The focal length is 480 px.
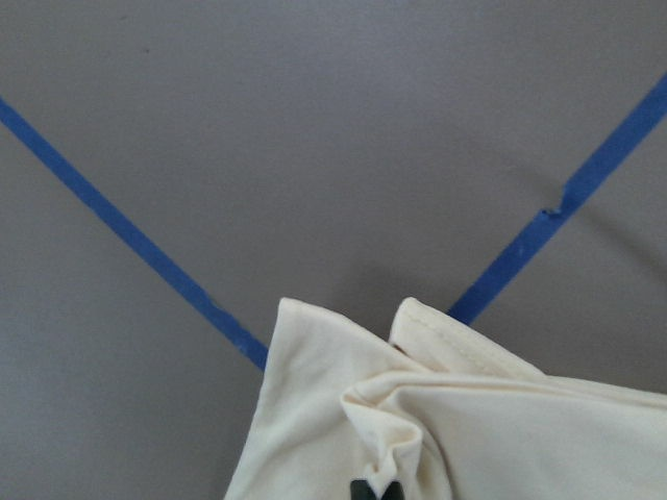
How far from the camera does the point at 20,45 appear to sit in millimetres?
247

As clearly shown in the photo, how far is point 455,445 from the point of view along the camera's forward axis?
18.0 cm

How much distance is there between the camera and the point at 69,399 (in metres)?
0.250

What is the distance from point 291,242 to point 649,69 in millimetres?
152

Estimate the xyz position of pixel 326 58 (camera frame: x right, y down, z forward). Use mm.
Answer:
(-3, -81, 205)

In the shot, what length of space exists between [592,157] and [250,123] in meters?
0.140

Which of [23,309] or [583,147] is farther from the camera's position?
[23,309]

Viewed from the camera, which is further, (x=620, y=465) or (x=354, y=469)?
(x=354, y=469)

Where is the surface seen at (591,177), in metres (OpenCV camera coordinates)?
(0.096, -0.026, 0.180)

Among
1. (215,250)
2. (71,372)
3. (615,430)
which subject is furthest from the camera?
(71,372)

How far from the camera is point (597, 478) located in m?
0.172

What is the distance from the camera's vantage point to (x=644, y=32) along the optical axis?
0.172 m

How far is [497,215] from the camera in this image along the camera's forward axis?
190 mm

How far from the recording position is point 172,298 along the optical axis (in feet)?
0.755

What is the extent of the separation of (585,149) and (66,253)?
24.3 centimetres

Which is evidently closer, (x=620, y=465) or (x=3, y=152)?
(x=620, y=465)

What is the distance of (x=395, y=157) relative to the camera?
0.199m

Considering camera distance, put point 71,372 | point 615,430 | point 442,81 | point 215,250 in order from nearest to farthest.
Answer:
point 615,430 < point 442,81 < point 215,250 < point 71,372

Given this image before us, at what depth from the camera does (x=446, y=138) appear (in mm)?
194

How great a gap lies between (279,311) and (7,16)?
215mm

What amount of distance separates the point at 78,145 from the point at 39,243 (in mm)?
56

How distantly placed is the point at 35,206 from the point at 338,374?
18.1 cm

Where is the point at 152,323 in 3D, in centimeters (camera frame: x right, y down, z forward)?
(-8.8, 3.6, 23.4)
